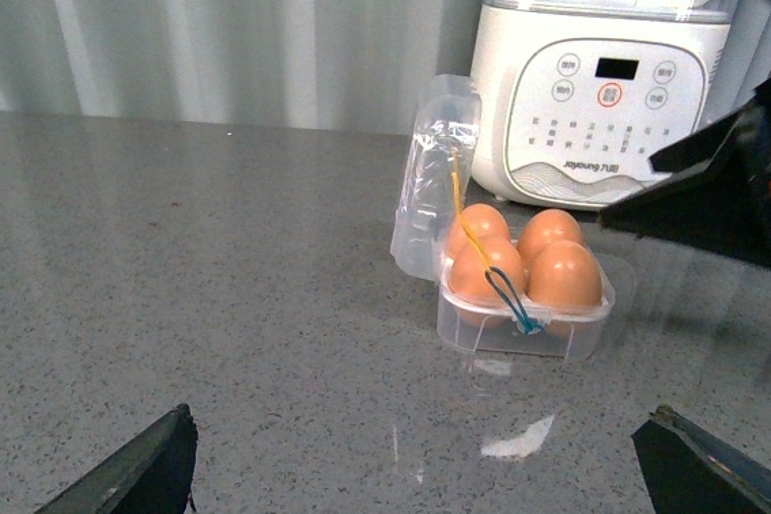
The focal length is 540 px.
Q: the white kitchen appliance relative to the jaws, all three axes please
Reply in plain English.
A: 170 mm to the right, 23 mm up and 386 mm forward to reach the white kitchen appliance.
